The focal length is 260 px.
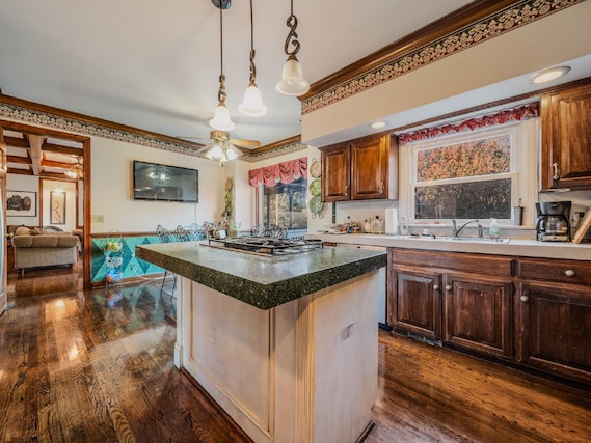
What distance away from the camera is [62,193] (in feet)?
28.5

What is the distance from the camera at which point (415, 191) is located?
9.42ft

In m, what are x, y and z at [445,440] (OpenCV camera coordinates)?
(0.73, 1.07, 1.29)

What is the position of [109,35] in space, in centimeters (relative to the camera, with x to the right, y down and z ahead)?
(-149, -150, 211)

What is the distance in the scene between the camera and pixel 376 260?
48.9 inches

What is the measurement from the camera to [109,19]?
1.94 m

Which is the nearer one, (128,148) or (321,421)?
(321,421)

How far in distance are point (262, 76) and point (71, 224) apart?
9.51m

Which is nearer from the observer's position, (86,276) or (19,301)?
(19,301)

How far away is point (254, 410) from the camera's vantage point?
50.1 inches

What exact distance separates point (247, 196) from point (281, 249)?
432cm

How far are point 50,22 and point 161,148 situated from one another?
8.89ft

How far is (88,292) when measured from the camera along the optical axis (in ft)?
12.4

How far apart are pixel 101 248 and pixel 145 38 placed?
322cm

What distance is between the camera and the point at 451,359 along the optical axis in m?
2.00

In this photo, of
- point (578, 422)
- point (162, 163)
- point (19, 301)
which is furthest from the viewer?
point (162, 163)

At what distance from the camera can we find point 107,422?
1.39 m

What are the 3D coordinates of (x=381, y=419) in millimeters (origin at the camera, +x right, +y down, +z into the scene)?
(466, 1070, 1418)

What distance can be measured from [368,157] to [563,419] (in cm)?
240

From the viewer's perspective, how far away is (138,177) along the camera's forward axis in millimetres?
4309

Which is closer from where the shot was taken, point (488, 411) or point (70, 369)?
point (488, 411)

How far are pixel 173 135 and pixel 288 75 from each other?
3784 millimetres

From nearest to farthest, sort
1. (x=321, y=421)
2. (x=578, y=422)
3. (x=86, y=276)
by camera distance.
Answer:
(x=321, y=421) → (x=578, y=422) → (x=86, y=276)
